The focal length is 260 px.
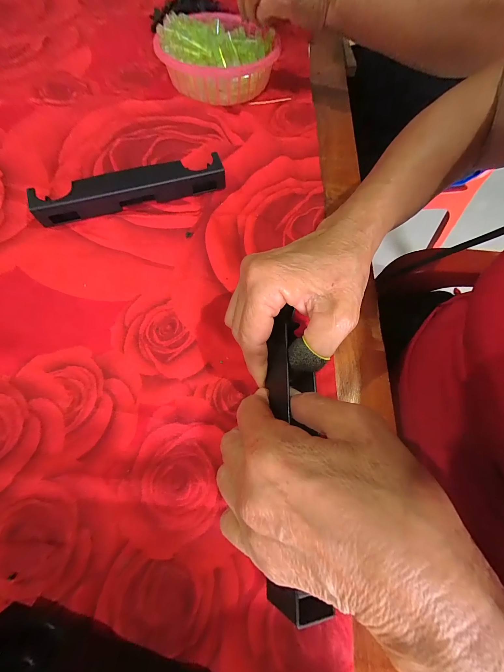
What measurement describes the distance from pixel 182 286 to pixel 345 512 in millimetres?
210

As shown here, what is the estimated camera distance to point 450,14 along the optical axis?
0.984 ft

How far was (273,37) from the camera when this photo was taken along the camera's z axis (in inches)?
13.95

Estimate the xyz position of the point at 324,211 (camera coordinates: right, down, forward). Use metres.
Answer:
(0.082, -0.141, 0.297)

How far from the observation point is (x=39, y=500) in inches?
6.67

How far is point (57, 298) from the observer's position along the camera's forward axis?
0.772ft

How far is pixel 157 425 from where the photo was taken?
0.629ft

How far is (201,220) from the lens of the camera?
277 millimetres

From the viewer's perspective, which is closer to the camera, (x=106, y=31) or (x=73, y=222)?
(x=73, y=222)

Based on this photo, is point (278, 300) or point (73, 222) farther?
point (73, 222)

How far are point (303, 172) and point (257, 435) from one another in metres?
0.317

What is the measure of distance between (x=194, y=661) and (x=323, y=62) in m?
0.723

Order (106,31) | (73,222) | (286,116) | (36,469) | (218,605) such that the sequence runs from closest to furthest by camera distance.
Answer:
(218,605), (36,469), (73,222), (286,116), (106,31)

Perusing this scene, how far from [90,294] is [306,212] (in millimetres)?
238

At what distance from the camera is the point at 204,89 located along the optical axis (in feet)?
1.131

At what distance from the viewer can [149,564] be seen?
0.529 ft

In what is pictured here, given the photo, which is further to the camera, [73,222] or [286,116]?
[286,116]

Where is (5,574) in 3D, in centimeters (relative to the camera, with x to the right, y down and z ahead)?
(-14.5, 14.0, 15.5)

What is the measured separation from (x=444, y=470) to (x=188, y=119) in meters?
0.478

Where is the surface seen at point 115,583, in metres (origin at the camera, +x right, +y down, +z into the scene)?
(-0.081, 0.147, 0.155)

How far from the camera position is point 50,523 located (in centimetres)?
16.5

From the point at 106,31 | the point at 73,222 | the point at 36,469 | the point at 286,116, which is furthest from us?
the point at 106,31

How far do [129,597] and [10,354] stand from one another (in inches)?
7.61
